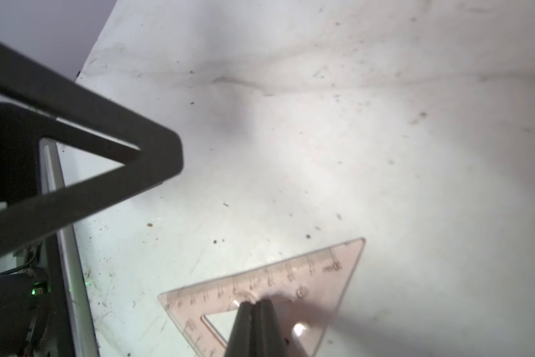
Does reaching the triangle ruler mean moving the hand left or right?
right

